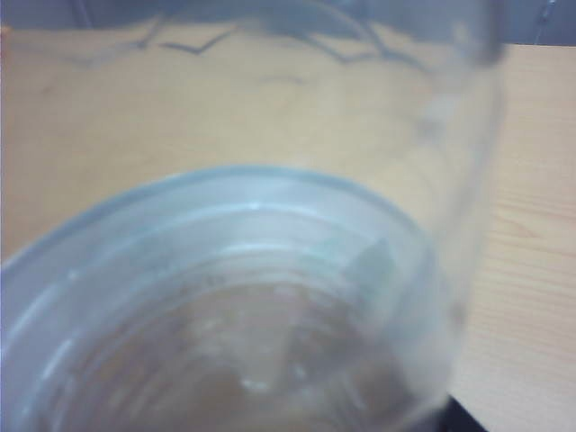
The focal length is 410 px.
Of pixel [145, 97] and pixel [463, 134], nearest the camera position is pixel [463, 134].
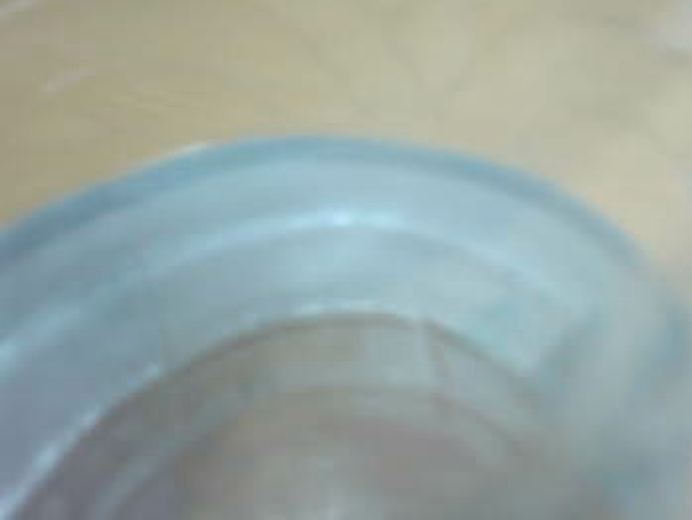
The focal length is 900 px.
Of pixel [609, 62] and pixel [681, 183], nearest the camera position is pixel [681, 183].
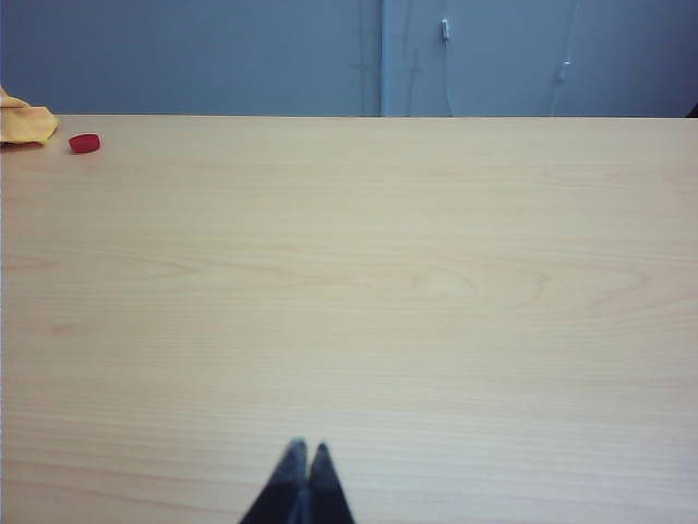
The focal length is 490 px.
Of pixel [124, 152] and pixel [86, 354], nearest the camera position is pixel [86, 354].
